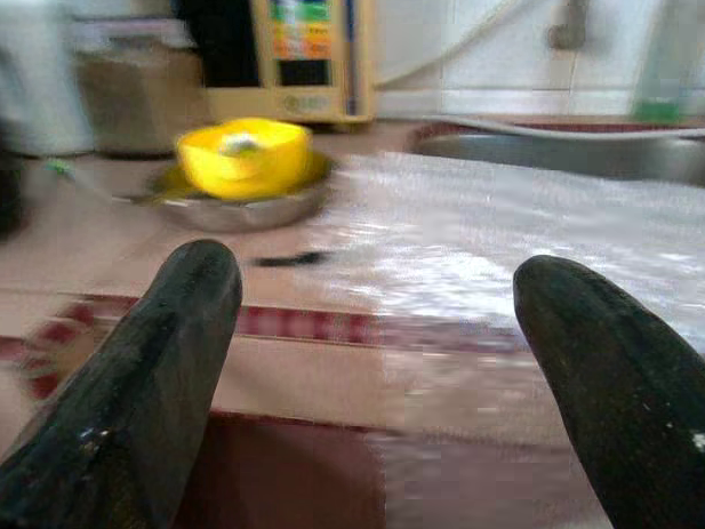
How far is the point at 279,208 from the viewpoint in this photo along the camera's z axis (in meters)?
0.35

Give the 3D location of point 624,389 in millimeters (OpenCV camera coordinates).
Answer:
(41, 19, 68)

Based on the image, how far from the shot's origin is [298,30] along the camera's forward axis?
0.55 m

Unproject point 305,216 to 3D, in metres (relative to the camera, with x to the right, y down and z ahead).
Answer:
(-0.039, -0.039, 0.377)

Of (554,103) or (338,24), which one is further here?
(554,103)

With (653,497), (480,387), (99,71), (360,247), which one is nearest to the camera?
(653,497)

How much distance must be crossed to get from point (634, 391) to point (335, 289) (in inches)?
8.46

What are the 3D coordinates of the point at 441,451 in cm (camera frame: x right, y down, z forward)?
(5.4, 11.3, 27.7)

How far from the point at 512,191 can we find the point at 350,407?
0.600 feet

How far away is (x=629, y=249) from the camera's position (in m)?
0.26

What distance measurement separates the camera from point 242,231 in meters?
0.36

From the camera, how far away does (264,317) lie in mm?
273

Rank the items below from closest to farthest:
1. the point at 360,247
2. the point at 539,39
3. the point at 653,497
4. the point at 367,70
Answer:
the point at 653,497
the point at 360,247
the point at 367,70
the point at 539,39

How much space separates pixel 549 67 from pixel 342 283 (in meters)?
0.59

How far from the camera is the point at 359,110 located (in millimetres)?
590

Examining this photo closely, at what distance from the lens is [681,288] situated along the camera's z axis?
23.9cm

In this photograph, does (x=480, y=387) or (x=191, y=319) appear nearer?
(x=191, y=319)

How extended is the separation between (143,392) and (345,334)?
0.661 feet

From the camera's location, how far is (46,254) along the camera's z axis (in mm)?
347

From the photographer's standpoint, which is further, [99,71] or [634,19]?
[634,19]

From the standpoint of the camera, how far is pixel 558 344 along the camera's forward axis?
86 mm

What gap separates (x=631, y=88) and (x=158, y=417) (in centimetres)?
80.4

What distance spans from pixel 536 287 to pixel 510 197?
9.21 inches
